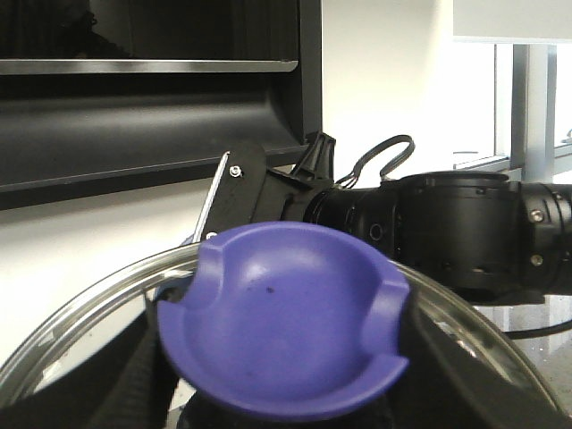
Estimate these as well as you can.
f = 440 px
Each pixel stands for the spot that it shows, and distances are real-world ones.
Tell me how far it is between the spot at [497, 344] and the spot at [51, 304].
About 47.4 centimeters
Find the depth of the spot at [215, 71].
About 49.2 centimeters
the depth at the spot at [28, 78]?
About 41.7 centimeters
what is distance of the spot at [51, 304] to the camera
About 48.8 centimeters
